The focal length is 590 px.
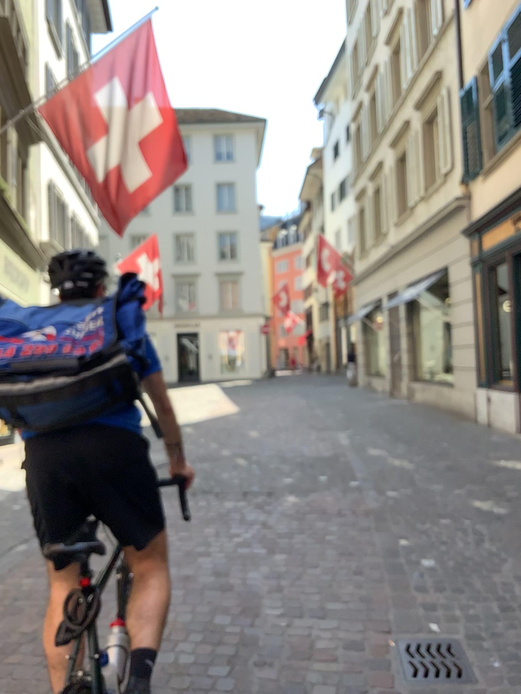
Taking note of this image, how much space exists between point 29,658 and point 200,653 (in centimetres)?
83

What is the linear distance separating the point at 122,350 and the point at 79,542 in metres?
0.55

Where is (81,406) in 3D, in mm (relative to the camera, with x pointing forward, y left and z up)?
(1617, 497, -170)

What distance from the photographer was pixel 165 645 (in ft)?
9.49

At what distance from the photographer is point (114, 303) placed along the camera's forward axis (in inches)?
70.6

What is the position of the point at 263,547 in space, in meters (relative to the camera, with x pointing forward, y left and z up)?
(4.18, -0.01, -1.45)

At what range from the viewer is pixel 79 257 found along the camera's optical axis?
86.1 inches

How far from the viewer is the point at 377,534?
4410mm

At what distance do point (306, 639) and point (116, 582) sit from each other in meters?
1.64

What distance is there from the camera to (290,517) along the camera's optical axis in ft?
15.9

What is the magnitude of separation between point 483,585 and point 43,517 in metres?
2.81

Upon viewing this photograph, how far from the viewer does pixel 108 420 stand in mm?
1721

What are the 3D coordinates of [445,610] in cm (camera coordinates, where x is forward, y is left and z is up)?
(321, -100, -145)

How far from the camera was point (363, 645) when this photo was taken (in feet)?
9.41

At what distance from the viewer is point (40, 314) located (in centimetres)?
190

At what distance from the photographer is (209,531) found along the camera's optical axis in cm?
456
